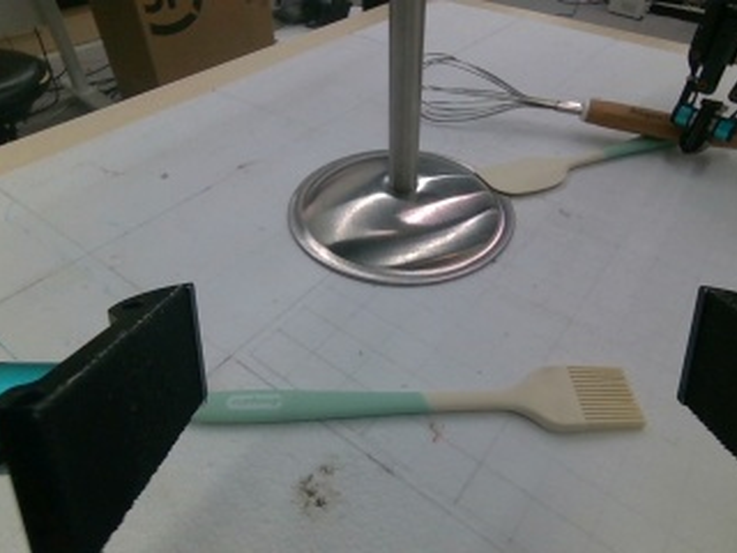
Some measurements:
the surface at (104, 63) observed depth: 2174 mm.
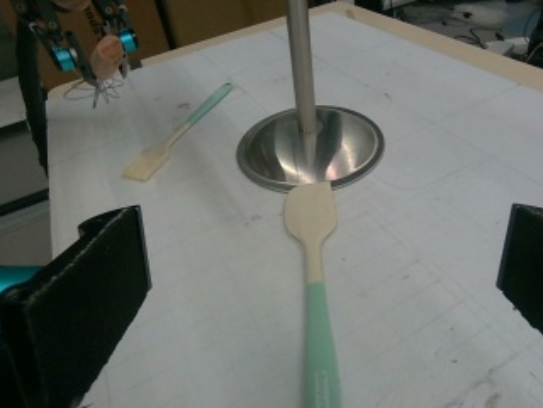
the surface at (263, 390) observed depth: 205 mm.
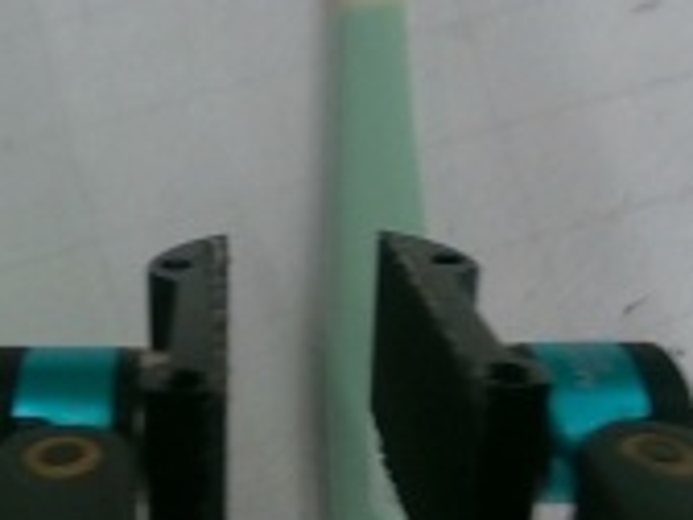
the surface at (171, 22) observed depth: 150 mm.
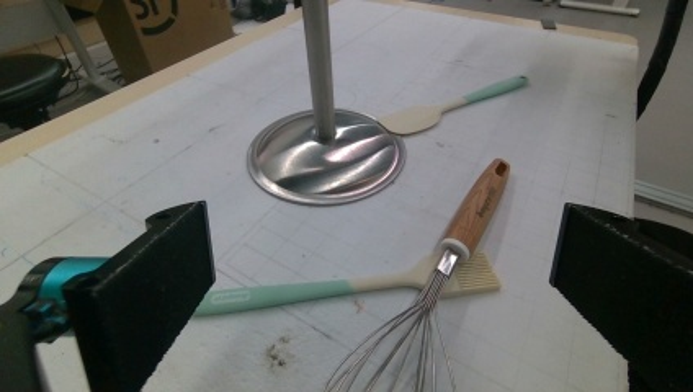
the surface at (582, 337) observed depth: 204 mm.
